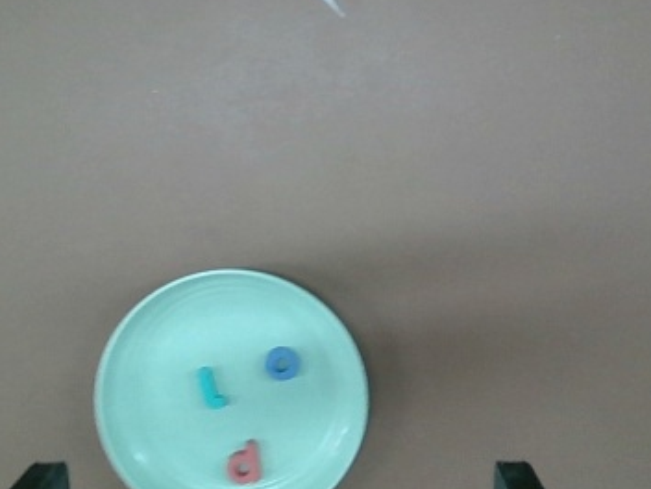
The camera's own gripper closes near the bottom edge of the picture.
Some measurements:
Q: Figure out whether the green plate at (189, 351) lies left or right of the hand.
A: left
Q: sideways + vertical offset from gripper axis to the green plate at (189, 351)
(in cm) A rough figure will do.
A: 10 cm to the left, 8 cm down
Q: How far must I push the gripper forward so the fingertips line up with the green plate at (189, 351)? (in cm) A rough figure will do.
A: about 37 cm
